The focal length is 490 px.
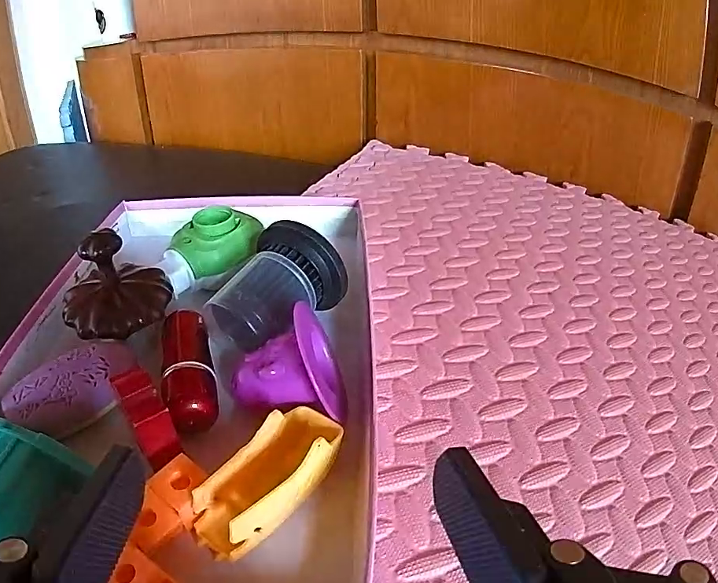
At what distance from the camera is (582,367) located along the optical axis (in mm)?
264

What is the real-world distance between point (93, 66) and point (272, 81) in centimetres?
39.5

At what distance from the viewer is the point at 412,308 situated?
11.77 inches

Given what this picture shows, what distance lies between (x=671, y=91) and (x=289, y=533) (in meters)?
0.518

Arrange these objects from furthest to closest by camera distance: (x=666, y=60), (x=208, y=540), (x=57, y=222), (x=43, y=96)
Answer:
1. (x=43, y=96)
2. (x=57, y=222)
3. (x=666, y=60)
4. (x=208, y=540)

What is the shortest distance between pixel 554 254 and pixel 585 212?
4.31 inches

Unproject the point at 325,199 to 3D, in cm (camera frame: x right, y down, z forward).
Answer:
(-2.4, -6.7, 34.8)

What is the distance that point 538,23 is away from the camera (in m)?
0.421

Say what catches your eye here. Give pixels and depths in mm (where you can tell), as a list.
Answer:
- grey cylinder (287, 276): 234 mm
- pink-rimmed box (363, 401)
- yellow-orange scoop (271, 480): 172 mm
- pink foam mat (613, 362): 269 mm
- brown leaf-shaped lid (114, 295): 233 mm
- magenta cone (291, 374): 194 mm

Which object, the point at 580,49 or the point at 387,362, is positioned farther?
the point at 580,49

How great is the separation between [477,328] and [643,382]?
11.2 centimetres

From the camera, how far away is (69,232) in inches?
17.43

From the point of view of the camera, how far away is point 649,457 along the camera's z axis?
0.211 meters

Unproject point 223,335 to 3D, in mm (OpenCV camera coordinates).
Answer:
(-74, 24, 256)

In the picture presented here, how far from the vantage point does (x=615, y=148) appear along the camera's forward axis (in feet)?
1.494

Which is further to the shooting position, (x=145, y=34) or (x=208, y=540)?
(x=145, y=34)

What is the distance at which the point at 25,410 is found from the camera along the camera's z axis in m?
0.176

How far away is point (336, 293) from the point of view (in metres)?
0.247
